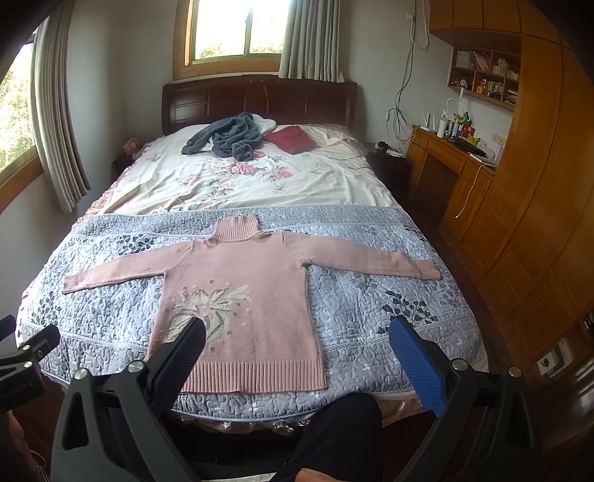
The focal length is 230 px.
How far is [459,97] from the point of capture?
1659 mm

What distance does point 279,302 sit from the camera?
0.595 m

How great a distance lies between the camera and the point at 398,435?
2.176 feet

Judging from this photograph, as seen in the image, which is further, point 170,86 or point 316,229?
point 170,86

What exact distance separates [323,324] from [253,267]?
0.282 meters

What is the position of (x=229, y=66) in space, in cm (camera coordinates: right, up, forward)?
(-60.9, 168.8, 148.2)

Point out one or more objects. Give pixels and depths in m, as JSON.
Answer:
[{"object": "dark wooden headboard", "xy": [260, 100], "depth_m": 1.673}]

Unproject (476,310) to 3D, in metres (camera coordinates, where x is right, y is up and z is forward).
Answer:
(1.258, -0.405, 1.192)

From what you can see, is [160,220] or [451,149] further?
[451,149]

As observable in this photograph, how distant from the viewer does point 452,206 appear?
5.207 feet

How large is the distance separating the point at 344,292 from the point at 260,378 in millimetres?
330

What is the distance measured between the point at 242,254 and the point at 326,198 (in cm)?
49.8

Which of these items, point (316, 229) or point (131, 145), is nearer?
point (316, 229)

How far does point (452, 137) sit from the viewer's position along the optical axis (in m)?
1.666

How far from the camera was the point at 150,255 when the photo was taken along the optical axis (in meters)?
0.701

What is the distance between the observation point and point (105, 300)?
0.512m

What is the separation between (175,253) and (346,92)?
1948mm

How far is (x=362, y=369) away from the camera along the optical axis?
0.455 m
